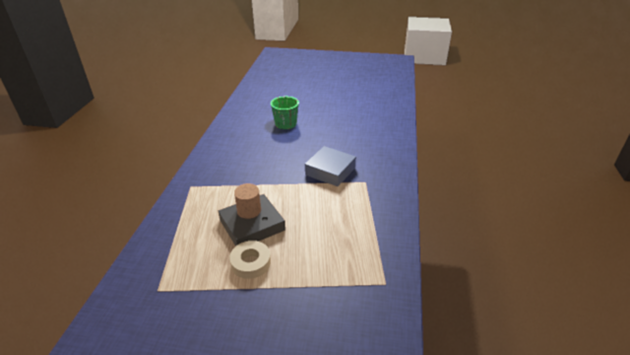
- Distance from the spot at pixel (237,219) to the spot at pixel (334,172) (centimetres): 22.8
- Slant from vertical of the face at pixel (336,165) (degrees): 90
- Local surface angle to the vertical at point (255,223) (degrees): 89
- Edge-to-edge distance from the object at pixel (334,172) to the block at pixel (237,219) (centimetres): 12.1
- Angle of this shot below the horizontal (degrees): 37
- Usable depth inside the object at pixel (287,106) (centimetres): 5.4
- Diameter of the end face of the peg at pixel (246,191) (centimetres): 4.5
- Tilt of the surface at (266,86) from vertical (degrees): 90
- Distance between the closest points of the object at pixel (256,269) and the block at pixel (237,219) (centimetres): 0.6
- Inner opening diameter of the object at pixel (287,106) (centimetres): 6.4
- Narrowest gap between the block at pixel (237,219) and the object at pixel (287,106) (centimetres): 28.2
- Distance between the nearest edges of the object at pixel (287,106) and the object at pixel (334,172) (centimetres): 14.8
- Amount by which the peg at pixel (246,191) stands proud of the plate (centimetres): 4.6
